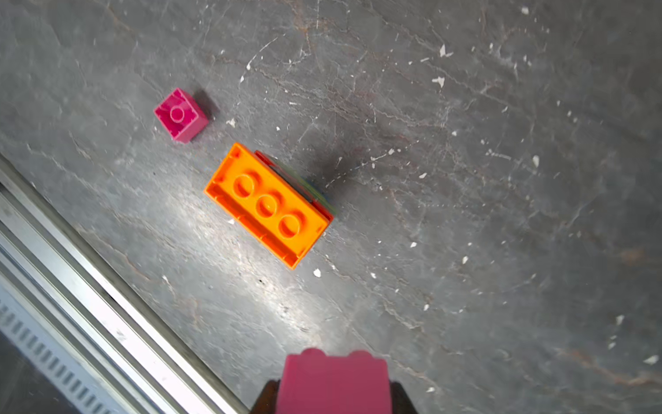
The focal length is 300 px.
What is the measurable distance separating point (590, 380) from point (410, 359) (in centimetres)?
17.3

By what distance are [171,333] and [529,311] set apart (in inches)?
14.17

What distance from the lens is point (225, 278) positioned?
29.9 cm

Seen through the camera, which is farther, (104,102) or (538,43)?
(104,102)

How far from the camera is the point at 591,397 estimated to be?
272 mm

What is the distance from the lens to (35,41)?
0.307 metres

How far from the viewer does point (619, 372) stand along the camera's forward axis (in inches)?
10.60

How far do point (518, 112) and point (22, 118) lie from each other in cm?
48.1

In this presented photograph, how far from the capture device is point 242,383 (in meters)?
0.302

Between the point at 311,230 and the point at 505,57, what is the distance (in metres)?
0.239

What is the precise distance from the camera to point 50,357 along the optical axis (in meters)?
0.317

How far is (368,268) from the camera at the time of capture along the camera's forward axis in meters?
0.286

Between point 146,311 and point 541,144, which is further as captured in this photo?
point 146,311

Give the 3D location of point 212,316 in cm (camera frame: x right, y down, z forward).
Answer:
(-12.1, 10.5, 30.1)

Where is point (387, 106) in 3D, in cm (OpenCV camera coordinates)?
(5.2, -8.6, 27.9)

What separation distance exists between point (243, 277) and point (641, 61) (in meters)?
0.403

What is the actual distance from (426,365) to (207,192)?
25.4 centimetres

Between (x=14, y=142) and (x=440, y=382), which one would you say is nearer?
(x=440, y=382)

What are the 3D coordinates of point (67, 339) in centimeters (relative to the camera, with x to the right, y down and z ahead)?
(-28.0, 13.2, 31.5)

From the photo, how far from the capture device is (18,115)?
31.2 cm

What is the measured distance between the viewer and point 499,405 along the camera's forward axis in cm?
28.0
